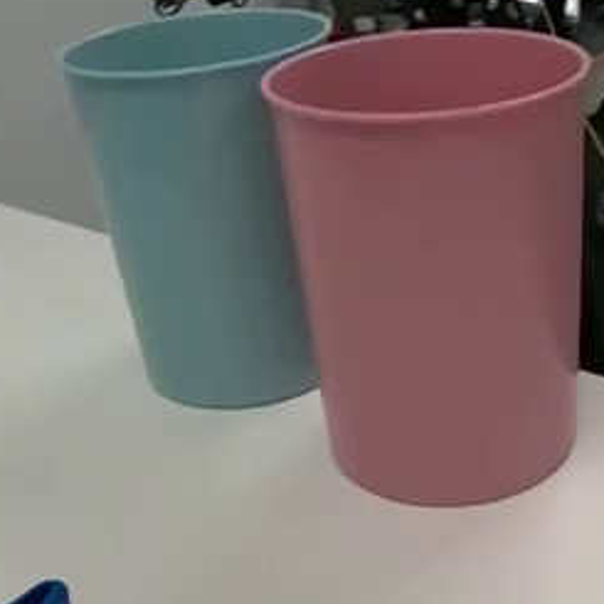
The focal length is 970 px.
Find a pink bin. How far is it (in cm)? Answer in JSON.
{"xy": [442, 294], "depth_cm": 46.3}
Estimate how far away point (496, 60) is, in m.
0.540
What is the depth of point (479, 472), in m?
0.518
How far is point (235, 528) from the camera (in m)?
0.526
